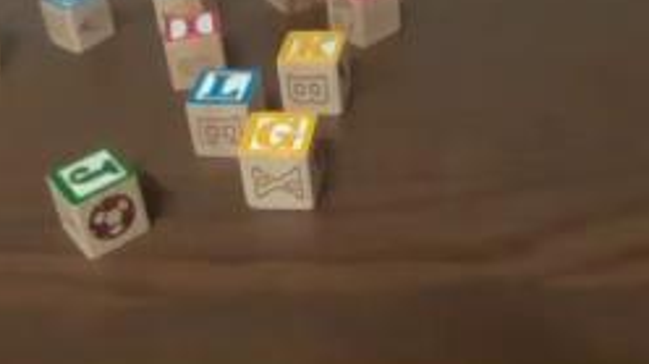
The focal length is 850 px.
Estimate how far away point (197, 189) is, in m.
0.38
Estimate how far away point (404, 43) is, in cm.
46.3
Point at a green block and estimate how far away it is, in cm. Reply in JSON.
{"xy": [103, 168], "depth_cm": 35.5}
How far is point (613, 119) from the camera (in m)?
0.38
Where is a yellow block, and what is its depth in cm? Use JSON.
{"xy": [278, 137], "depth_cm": 35.6}
